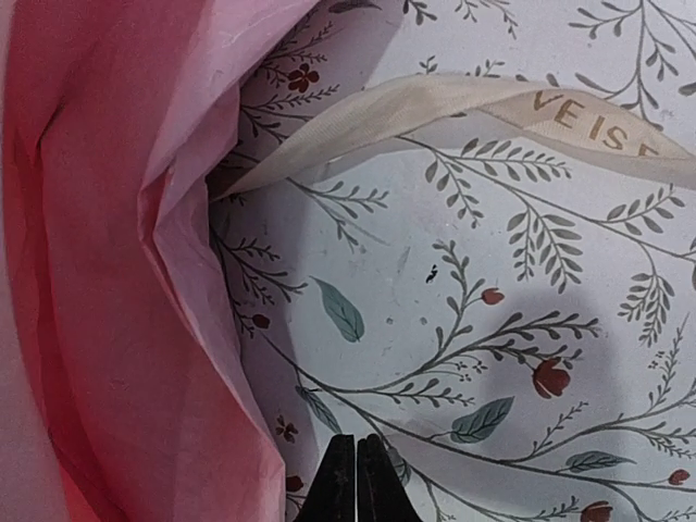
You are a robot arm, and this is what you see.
(1) I wonder if the point at (541,468) is further away from the camera than the paper near (99,284).
Solution: No.
(2) I wonder if the point at (518,314) is further away from the camera than the point at (330,214).
Solution: No.
(3) I wonder if the point at (328,399) is further away from the camera than the point at (624,259).
Solution: Yes.
(4) Calculate the distance from the paper near (99,284) to the point at (328,399). I need it in mm.
Solution: 101 mm.
(5) The point at (665,330) is less than 200 mm from camera, true?
Solution: Yes.
(6) Please report the distance between the lens and the point at (501,255). I need it in mm.
Solution: 106 mm.
(7) Using depth, how far is the point at (624,259) from the point at (501,255), in mm?
Solution: 40 mm.
